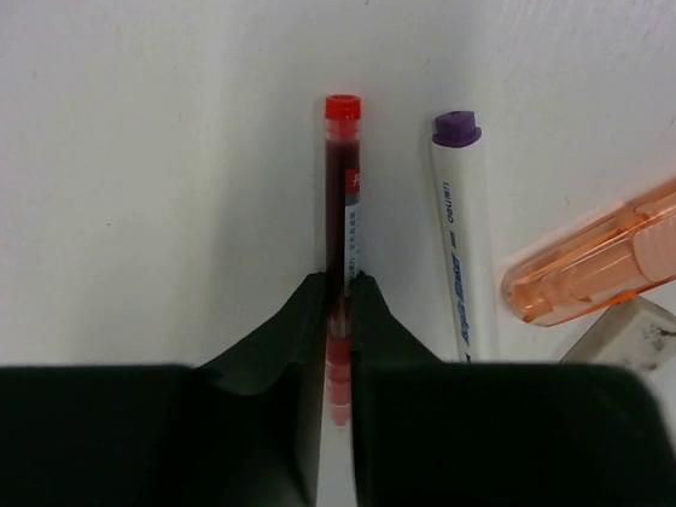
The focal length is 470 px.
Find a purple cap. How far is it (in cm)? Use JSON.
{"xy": [456, 129], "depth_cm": 12.1}
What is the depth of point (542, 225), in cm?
13.8
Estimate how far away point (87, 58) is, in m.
0.12
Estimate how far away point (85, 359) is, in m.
0.17
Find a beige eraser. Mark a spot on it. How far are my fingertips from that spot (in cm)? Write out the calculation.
Where the fingertips would meet: at (338, 286), depth ≈ 14.9 cm
Beige eraser: at (627, 333), depth ≈ 14.5 cm
Ahead = object depth - fingertip depth = 14.5 - 14.9 = -0.4 cm
Right of the fingertips ≈ 8.9 cm
Down from the fingertips ≈ 1.4 cm
Straight-line distance = sqrt(ahead^2 + right^2 + down^2) = sqrt((-0.4)^2 + 8.9^2 + 1.4^2) = 9.0 cm
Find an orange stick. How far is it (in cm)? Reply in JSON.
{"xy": [627, 254], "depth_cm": 13.1}
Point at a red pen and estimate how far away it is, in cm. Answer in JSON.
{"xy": [341, 196], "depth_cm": 13.0}
